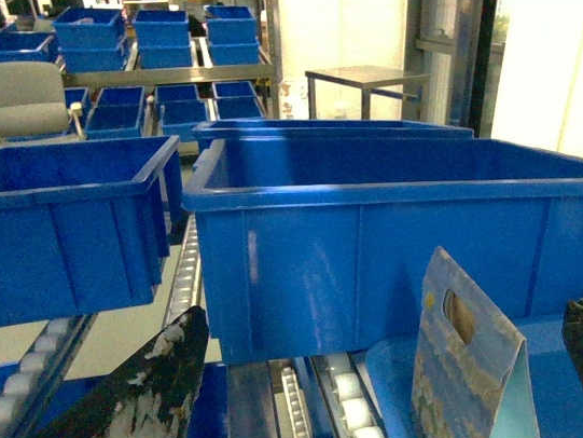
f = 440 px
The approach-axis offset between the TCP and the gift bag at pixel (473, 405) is 0.083 m.
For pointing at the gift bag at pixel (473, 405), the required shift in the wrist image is down.
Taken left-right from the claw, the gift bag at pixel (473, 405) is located 0.060 m right.
